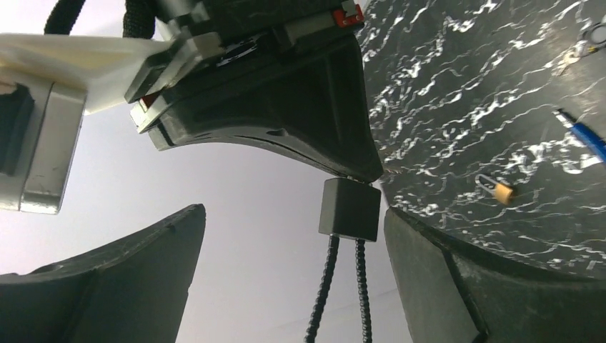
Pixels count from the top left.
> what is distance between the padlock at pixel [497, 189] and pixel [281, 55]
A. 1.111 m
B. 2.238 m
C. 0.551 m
C
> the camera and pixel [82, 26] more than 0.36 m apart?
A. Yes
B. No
A
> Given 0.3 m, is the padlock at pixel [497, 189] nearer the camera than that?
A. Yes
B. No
B
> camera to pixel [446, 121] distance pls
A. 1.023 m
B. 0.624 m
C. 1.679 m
B
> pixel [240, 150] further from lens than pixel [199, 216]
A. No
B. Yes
B
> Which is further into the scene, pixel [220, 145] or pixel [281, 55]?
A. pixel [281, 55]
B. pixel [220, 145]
B
